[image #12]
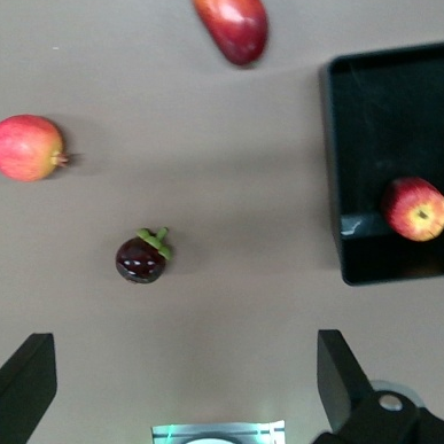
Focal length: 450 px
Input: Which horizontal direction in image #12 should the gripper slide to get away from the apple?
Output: Left
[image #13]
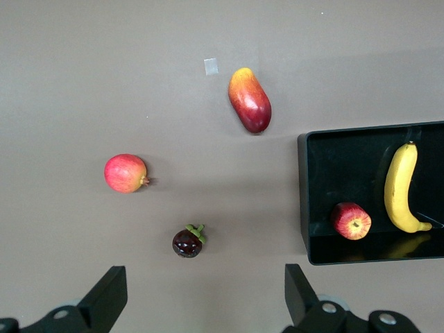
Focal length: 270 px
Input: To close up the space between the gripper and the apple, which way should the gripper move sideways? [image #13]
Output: Right
